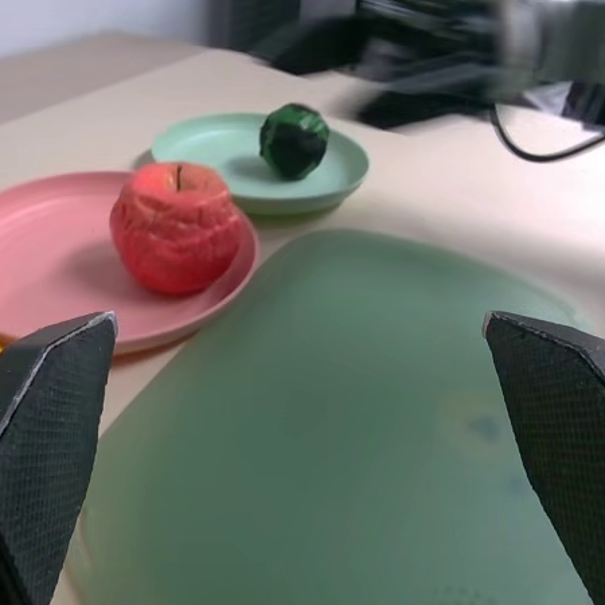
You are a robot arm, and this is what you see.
Quick check: the green-and-black ball wider than 8.8 centimetres? Write 1 for yes and 0 for no. Answer: 0
What is the distance between the camera and the green-and-black ball? Measure in cm. Reply in plain English. Answer: The range from the camera to the green-and-black ball is 43.7 centimetres.
